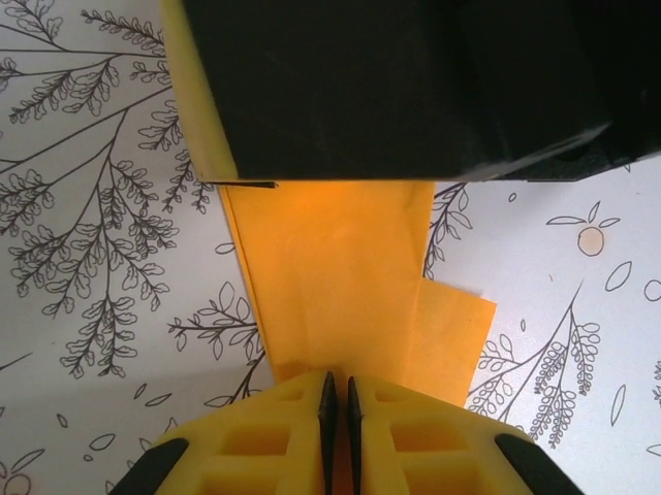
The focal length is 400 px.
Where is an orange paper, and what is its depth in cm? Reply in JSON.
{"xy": [331, 278], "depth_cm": 9.8}
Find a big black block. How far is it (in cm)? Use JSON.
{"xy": [413, 83], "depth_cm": 4.4}
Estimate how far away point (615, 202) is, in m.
0.113
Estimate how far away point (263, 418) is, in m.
0.070
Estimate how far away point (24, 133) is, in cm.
9.4
